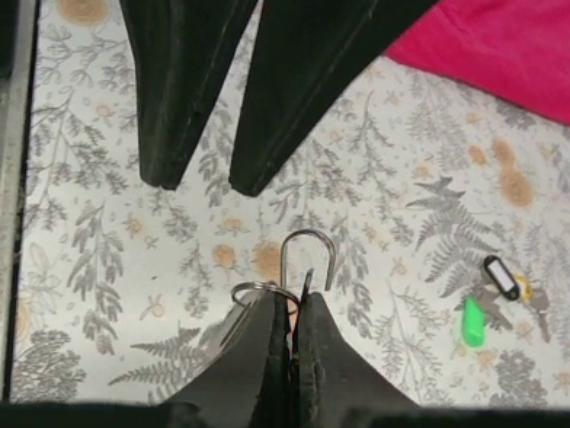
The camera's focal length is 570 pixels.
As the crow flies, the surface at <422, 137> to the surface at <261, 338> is 49 cm.
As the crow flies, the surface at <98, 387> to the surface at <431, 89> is 43 cm.
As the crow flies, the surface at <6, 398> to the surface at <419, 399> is 30 cm.
